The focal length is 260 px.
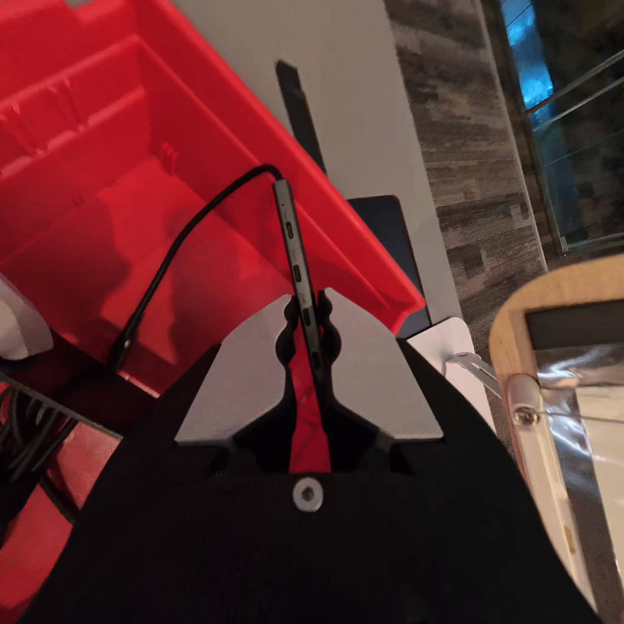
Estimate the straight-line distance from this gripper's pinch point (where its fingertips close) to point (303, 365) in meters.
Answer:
0.095

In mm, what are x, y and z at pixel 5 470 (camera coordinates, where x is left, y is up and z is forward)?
(152, -78, 130)

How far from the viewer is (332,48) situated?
0.284m

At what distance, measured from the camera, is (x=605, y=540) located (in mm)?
151

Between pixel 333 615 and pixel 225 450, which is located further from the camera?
pixel 225 450

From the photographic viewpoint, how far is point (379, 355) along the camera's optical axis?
0.292 feet

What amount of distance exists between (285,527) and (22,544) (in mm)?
214

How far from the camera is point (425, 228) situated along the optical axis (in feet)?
1.098

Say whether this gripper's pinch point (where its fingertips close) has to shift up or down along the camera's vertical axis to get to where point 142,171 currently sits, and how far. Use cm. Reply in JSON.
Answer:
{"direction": "up", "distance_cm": 9.5}

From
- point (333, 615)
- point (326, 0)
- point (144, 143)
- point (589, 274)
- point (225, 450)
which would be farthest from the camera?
point (326, 0)

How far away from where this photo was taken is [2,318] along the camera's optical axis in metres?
0.086

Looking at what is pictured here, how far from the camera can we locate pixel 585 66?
2878 mm

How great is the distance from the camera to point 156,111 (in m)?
0.159

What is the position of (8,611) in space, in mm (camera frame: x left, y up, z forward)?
(168, -166, 145)

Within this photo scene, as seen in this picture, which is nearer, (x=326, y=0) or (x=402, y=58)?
(x=326, y=0)

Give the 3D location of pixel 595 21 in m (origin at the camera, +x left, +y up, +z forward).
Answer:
(-3.152, 3.227, 2.913)

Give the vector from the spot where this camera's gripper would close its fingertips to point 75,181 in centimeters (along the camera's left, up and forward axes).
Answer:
(14.0, 7.1, 1.1)

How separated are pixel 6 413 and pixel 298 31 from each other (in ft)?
1.294

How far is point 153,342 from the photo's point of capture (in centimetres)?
18.6

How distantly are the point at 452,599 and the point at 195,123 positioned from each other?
0.679ft

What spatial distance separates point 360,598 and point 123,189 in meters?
0.238

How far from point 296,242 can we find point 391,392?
0.079 metres

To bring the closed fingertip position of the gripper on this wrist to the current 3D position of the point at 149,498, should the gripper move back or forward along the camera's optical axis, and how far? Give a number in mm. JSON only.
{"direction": "back", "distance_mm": 92}

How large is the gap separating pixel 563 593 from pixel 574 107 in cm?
358.6

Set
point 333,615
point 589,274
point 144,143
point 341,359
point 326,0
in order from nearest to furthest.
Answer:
1. point 333,615
2. point 341,359
3. point 589,274
4. point 144,143
5. point 326,0

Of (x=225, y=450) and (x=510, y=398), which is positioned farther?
(x=510, y=398)

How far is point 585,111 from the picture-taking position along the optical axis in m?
2.773
